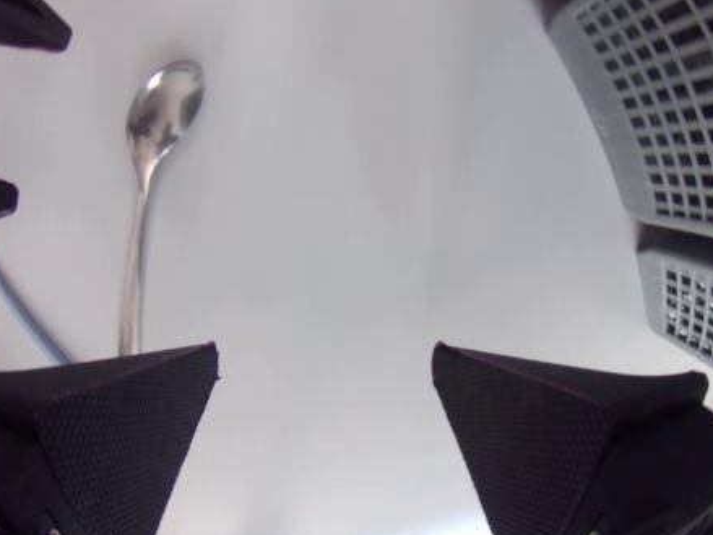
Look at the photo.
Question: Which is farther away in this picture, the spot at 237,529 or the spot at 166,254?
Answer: The spot at 237,529.

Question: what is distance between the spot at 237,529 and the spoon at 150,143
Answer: 19 centimetres.

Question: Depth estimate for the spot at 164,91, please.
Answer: 11 centimetres.

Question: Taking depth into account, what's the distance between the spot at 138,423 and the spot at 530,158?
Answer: 14 centimetres.

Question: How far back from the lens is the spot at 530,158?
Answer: 12 centimetres.

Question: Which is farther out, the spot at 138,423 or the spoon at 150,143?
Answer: The spoon at 150,143.

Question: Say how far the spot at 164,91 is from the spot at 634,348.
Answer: 23 centimetres.

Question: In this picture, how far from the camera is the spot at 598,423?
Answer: 4 centimetres.

